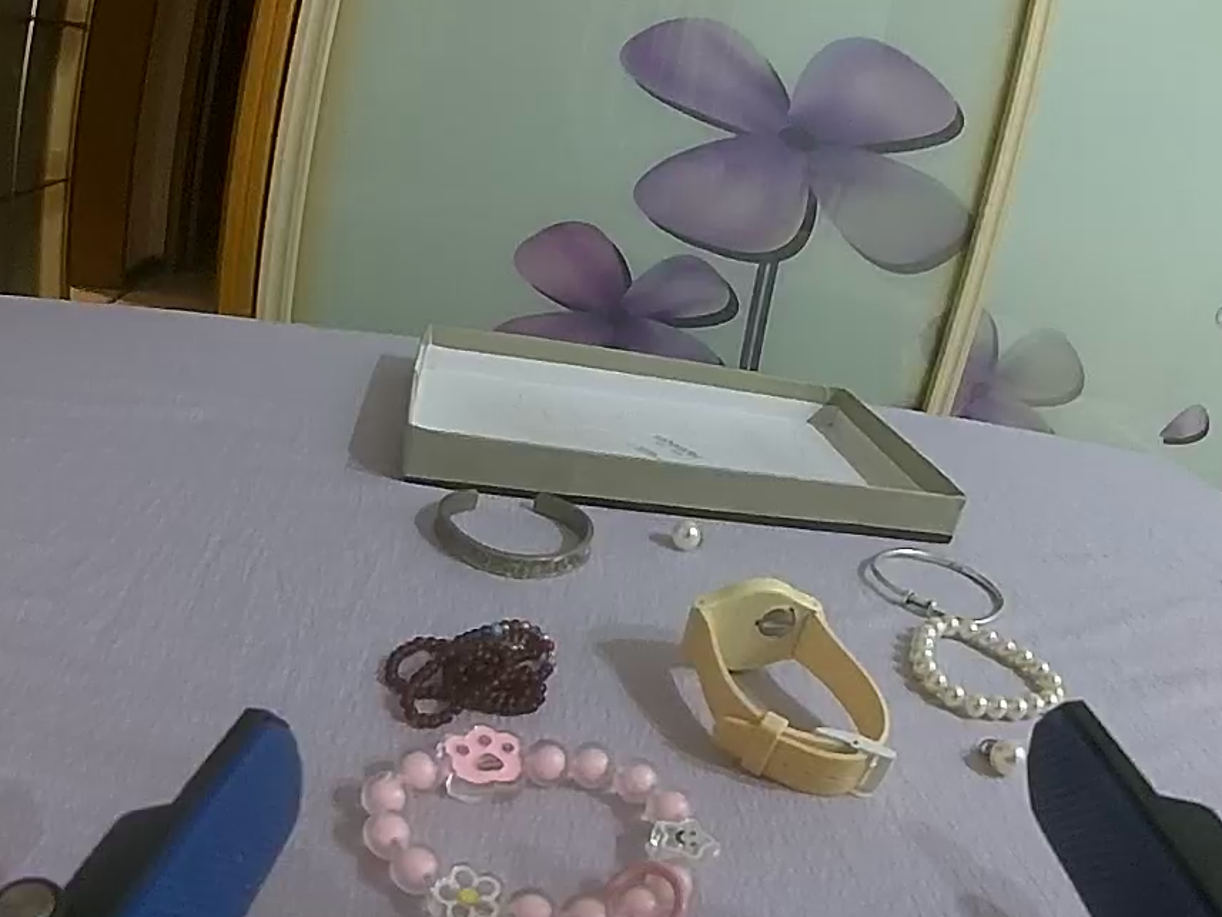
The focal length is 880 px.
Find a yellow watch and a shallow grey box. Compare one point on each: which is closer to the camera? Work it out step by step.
Yellow watch: at (756, 622), depth ≈ 29.7 cm
Shallow grey box: at (526, 415), depth ≈ 50.3 cm
Compare the depths: 29.7 < 50.3
Closer to the camera: yellow watch
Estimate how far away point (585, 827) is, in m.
0.223
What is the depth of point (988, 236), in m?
1.030
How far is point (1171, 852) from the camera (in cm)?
7.3
